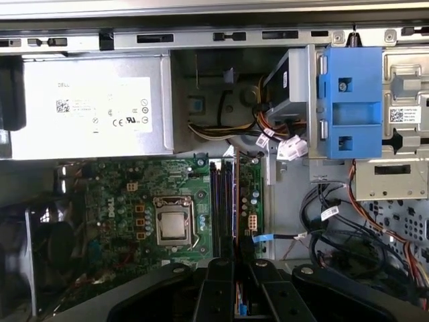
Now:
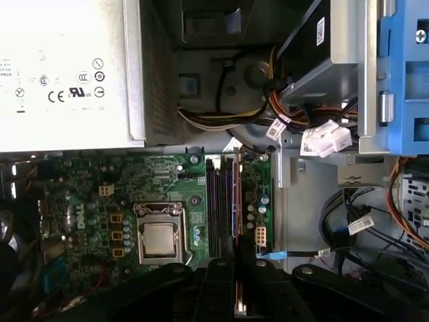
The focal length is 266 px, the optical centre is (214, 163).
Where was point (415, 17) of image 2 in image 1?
[337, 76]
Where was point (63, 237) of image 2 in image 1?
[98, 223]
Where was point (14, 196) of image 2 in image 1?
[64, 191]
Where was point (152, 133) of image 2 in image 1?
[176, 144]
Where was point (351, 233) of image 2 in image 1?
[323, 219]
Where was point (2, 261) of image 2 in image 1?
[65, 235]
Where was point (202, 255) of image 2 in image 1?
[207, 239]
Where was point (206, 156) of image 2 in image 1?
[209, 160]
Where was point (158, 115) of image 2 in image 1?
[178, 132]
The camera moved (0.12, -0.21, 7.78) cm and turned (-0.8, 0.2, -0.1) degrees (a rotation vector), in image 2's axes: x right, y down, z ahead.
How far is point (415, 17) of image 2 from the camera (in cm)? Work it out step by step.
In image 1: (337, 76)
Lens distortion: small
With the camera's turn undone = (337, 76) rotated by (0.8, -0.2, 0.1) degrees = (337, 72)
Parallax in x = 337 - 415 = -78 px
Pixels from centre = 337 - 214 = 123 px
Depth = (focal length * move right - pixels from centre * move ahead) / parallax = (266 * 0.12 - 123 * 7.78) / (-78) = (31.92 - 956.94) / (-78) = -925.02 / (-78) = 11.9 cm
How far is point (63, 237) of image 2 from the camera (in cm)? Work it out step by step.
In image 1: (98, 223)
Lens distortion: small
With the camera's turn undone = (98, 223) rotated by (0.8, -0.2, 0.1) degrees = (97, 219)
Parallax in x = 97 - 63 = 34 px
Pixels from centre = 97 - 214 = -117 px
Depth = (focal length * move right - pixels from centre * move ahead) / parallax = (266 * 0.12 - (-117) * 7.78) / 34 = (31.92 - (-910.26)) / 34 = 942.18 / 34 = 27.7 cm
